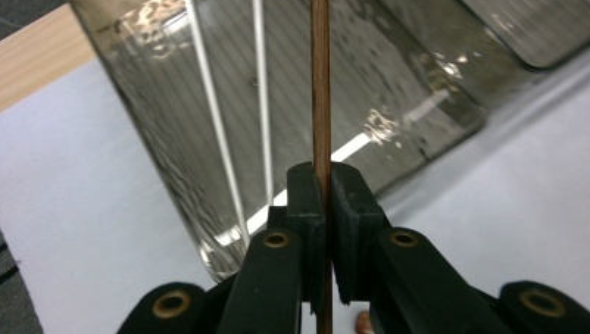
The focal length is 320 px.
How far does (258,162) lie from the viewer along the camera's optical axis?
0.235m

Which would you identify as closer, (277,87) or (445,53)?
(445,53)

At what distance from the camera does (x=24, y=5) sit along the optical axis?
3.704ft

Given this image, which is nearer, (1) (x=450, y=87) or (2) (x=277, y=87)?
(1) (x=450, y=87)

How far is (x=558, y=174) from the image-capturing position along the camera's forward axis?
0.728ft

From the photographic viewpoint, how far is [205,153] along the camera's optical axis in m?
0.239

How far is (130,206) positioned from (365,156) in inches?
6.98

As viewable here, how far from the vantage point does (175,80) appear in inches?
10.20

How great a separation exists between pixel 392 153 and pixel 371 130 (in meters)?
0.023

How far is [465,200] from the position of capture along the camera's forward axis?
22.1cm

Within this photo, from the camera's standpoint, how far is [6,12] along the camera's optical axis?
3.692 feet

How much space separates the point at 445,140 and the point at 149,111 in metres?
0.212

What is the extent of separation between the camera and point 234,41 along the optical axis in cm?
26.5

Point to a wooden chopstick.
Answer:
(320, 78)

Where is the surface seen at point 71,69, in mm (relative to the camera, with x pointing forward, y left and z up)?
(288, 205, 89)

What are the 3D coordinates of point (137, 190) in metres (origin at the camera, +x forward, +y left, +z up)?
(0.237, 0.118, -0.018)

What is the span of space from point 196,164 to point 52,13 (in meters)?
0.233

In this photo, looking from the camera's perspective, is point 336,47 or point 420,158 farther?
point 336,47
